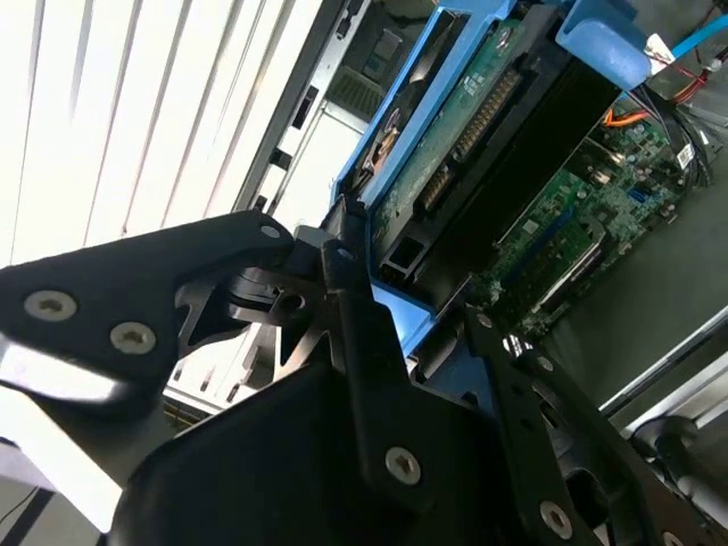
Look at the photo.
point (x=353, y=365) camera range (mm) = 78
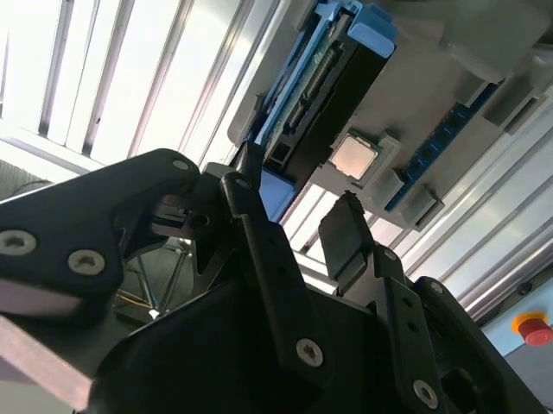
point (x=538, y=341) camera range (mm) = 362
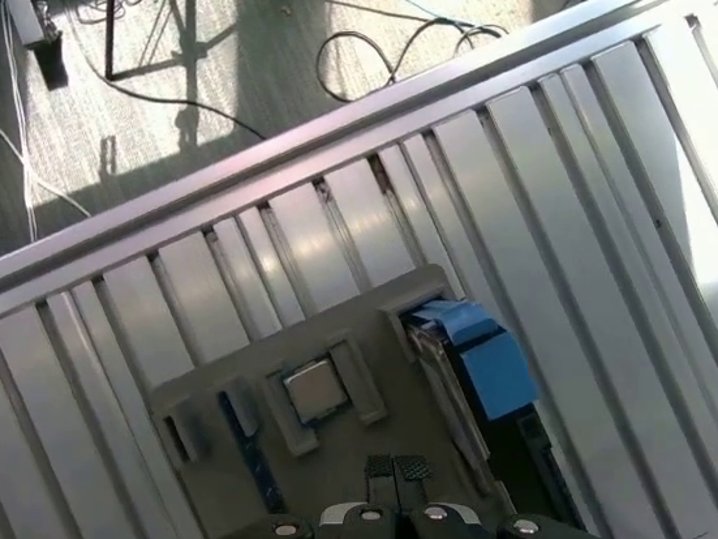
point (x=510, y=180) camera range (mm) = 353
